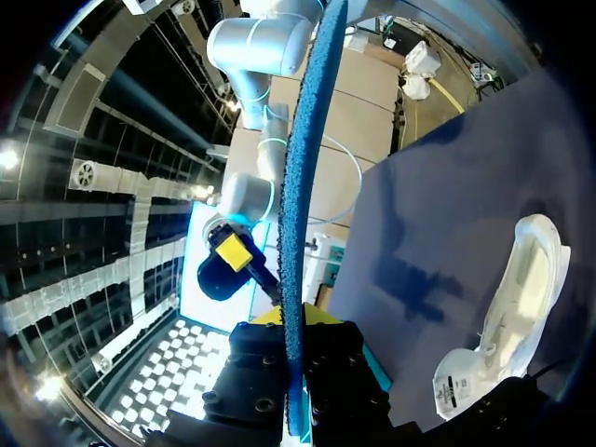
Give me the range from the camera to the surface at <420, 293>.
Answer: Depth: 0.36 metres.
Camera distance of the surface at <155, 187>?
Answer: It's 4.39 metres away.
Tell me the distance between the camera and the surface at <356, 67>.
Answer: The surface at <356, 67> sits about 1.89 metres away.
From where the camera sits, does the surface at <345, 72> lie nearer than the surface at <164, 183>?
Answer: yes
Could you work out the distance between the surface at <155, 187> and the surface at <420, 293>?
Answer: Approximately 5.95 metres.
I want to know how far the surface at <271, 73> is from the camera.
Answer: Close to 0.28 metres.
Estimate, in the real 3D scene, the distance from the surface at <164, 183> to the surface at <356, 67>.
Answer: 5.47 metres
